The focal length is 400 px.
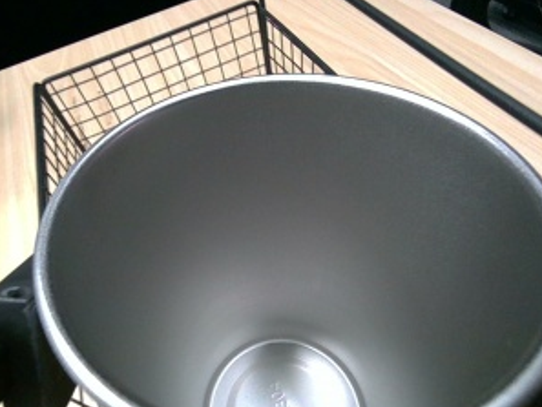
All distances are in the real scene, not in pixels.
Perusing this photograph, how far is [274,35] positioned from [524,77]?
0.203 m

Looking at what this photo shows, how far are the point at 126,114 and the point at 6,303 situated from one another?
11.47 inches

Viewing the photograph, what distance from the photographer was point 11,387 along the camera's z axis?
0.210 ft

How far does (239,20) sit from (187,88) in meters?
0.114

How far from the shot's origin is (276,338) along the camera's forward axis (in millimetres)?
123

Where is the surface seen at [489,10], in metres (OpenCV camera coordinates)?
(0.801, -0.713, 1.539)

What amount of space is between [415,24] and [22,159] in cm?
35.1

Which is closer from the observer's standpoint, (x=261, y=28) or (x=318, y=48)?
(x=261, y=28)

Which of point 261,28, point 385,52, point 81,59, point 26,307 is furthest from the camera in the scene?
point 81,59

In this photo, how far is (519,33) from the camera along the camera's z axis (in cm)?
143.4

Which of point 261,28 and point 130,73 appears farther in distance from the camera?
point 130,73

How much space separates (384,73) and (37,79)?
0.332 m

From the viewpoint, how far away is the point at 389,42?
0.344 metres

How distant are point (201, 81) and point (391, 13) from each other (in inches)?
7.27

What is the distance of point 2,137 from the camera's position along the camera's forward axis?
32.7 cm

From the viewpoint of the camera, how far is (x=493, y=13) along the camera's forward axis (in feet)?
5.021

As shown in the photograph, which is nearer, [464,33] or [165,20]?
[464,33]

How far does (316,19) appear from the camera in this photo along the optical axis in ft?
1.259

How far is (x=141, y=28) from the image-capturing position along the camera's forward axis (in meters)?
0.421

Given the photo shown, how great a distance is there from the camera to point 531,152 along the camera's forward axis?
0.832ft

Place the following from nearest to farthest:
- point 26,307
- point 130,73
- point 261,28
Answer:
point 26,307, point 261,28, point 130,73

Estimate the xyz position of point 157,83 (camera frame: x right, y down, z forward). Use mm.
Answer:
(-101, -108, 348)

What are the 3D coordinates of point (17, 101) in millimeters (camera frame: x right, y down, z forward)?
(-245, -99, 362)
